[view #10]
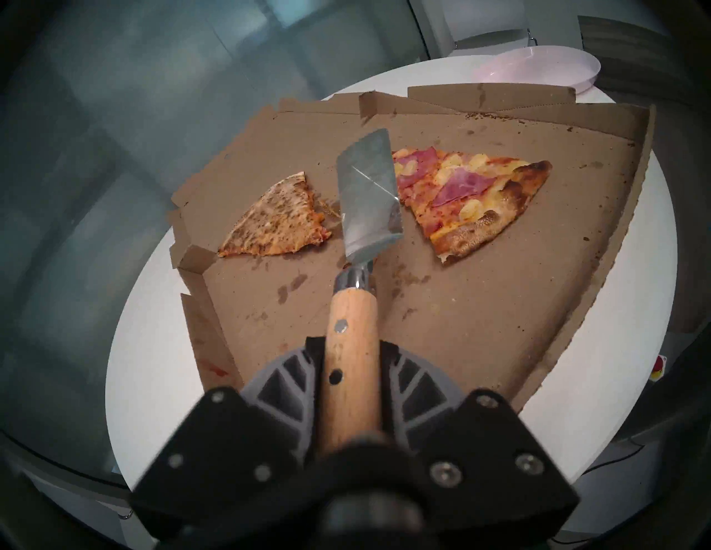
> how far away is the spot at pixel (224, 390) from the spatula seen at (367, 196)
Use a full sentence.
The spatula seen at (367, 196) and the spot at pixel (224, 390) are 13 centimetres apart.
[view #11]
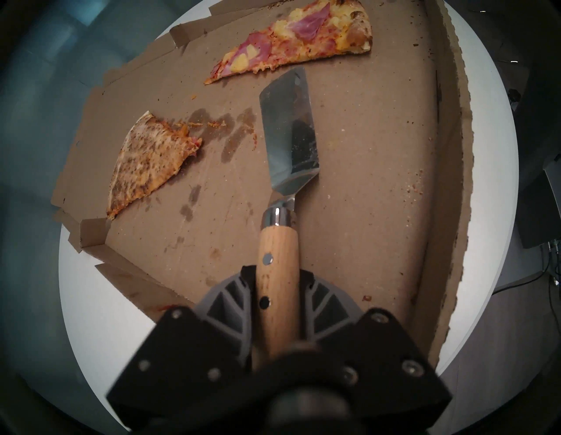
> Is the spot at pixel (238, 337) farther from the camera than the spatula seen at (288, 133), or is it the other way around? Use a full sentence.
Of the spot at pixel (238, 337) and the spatula seen at (288, 133), the one with the larger depth is the spatula seen at (288, 133).
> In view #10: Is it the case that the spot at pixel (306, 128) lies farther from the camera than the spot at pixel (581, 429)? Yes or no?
yes
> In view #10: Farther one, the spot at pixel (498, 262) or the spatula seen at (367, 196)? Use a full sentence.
Between the spot at pixel (498, 262) and the spatula seen at (367, 196), the object deeper in the scene is the spot at pixel (498, 262).
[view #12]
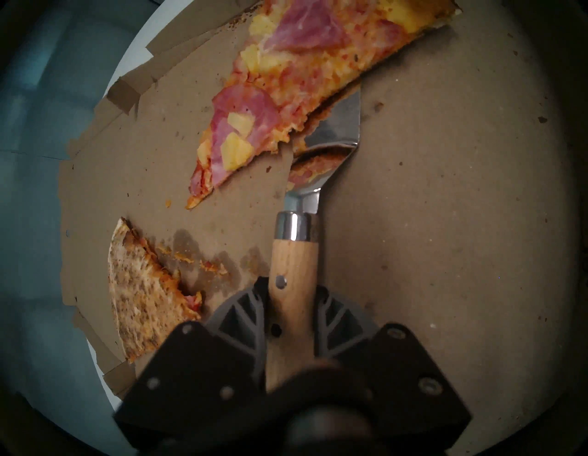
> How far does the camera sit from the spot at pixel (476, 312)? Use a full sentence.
Relative to the camera, the spot at pixel (476, 312) sits at a depth of 8 centimetres.
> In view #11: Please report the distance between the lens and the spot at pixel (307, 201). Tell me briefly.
The spot at pixel (307, 201) sits 16 centimetres from the camera.
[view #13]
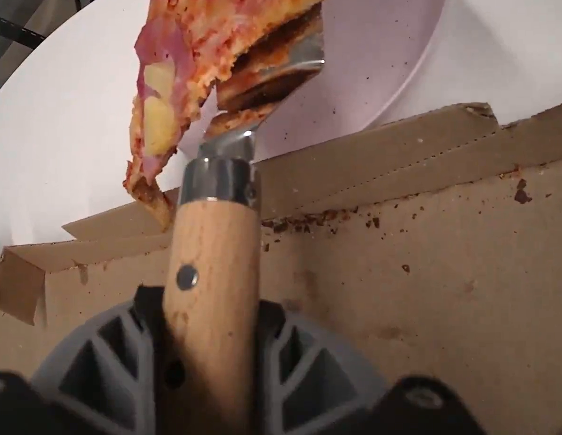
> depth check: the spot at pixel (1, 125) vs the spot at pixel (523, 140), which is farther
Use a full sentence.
Comparing the spot at pixel (1, 125) with the spot at pixel (523, 140), the object at greater depth is the spot at pixel (1, 125).
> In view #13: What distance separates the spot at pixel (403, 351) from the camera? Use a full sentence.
The estimated depth of the spot at pixel (403, 351) from the camera is 19 centimetres.
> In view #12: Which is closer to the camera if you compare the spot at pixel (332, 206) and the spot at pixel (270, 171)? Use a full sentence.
Between the spot at pixel (332, 206) and the spot at pixel (270, 171), the lens is nearest to the spot at pixel (332, 206).
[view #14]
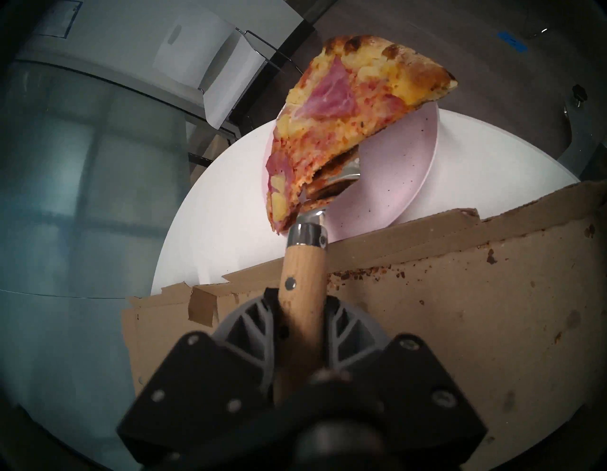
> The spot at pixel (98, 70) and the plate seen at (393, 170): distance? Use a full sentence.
The distance from the spot at pixel (98, 70) to the plate seen at (393, 170) is 180 centimetres.
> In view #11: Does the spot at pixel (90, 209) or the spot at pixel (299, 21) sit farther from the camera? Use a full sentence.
Between the spot at pixel (299, 21) and the spot at pixel (90, 209), the one that lies farther from the camera is the spot at pixel (90, 209).
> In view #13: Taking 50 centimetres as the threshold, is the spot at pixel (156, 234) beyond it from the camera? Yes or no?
no
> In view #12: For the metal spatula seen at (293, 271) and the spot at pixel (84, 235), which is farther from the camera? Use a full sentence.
Given the metal spatula seen at (293, 271) and the spot at pixel (84, 235), the farther one from the lens is the spot at pixel (84, 235).
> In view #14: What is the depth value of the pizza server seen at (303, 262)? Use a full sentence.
The pizza server seen at (303, 262) has a depth from the camera of 11 centimetres.
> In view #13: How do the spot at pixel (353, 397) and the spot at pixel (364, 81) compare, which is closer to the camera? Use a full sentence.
Of the spot at pixel (353, 397) and the spot at pixel (364, 81), the lower depth value goes to the spot at pixel (353, 397).
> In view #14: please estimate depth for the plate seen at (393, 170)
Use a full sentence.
The estimated depth of the plate seen at (393, 170) from the camera is 18 centimetres.
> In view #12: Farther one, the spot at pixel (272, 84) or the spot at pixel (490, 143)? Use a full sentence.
Of the pair the spot at pixel (272, 84) and the spot at pixel (490, 143), the one farther out is the spot at pixel (272, 84).
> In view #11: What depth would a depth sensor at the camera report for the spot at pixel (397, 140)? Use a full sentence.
Along the camera's viewing axis, the spot at pixel (397, 140) is 14 centimetres out.
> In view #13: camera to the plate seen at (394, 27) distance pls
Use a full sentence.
Along the camera's viewing axis, the plate seen at (394, 27) is 21 centimetres out.
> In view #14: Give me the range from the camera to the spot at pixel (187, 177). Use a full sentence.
The range from the camera to the spot at pixel (187, 177) is 122 centimetres.
